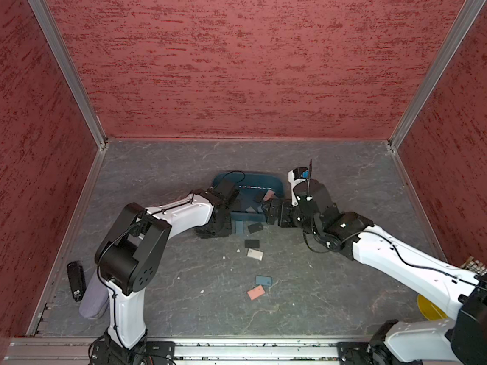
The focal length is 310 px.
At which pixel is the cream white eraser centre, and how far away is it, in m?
(254, 253), 0.927 m
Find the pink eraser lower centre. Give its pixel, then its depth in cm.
(258, 291), 85.4 cm
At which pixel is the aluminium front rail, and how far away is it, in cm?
(197, 360), 76.8 cm
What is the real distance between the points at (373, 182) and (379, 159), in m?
0.124
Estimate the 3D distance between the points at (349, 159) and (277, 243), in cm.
47.0
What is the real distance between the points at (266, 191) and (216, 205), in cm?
39.5
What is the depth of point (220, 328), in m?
0.804
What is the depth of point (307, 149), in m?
1.208
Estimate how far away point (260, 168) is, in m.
1.154
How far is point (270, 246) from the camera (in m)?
0.951
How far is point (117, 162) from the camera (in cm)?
115.8
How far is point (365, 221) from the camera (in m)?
0.589
